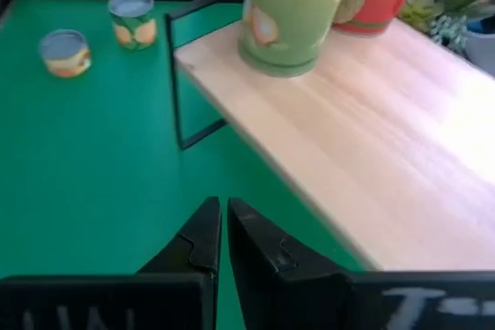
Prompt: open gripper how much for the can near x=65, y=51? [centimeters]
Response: about 6.4 cm

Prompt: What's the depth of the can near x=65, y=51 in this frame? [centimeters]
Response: about 42.1 cm

